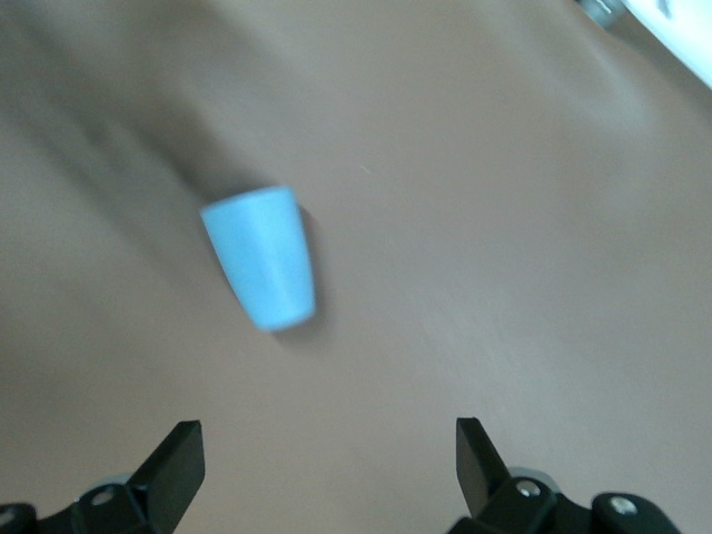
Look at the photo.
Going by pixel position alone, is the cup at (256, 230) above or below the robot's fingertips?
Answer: Above
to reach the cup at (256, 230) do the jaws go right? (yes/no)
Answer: No
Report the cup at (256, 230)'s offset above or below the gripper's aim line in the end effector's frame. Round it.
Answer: Up by 7 centimetres
